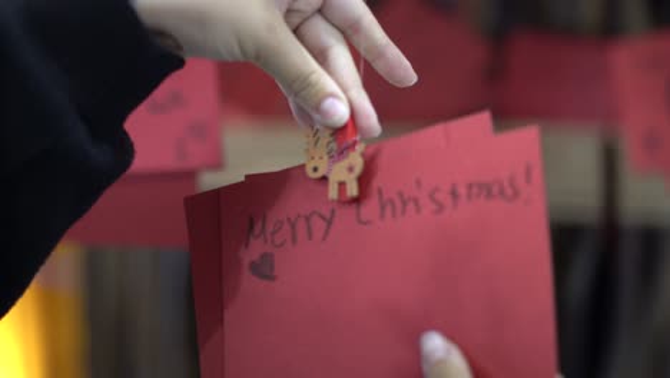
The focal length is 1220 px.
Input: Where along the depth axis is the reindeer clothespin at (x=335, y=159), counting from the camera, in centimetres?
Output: ~57.7 centimetres
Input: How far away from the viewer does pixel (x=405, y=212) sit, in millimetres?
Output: ~562 millimetres
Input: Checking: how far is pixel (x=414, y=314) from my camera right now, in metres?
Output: ~0.558 metres
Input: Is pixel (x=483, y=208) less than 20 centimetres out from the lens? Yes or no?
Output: no
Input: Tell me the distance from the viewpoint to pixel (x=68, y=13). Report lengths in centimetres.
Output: ~50.8 centimetres
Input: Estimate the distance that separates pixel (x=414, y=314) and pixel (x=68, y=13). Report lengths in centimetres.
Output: ~20.3 centimetres
